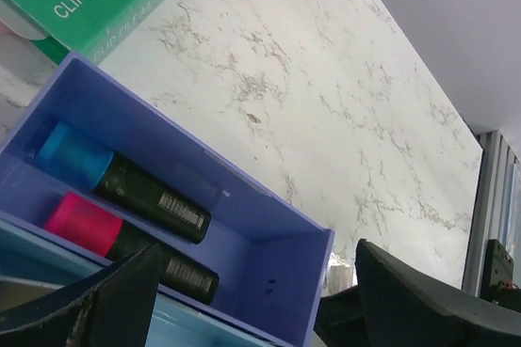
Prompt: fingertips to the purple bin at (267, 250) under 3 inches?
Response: No

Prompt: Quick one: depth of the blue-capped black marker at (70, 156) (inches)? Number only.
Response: 7.6

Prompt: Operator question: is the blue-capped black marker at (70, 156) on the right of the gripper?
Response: No

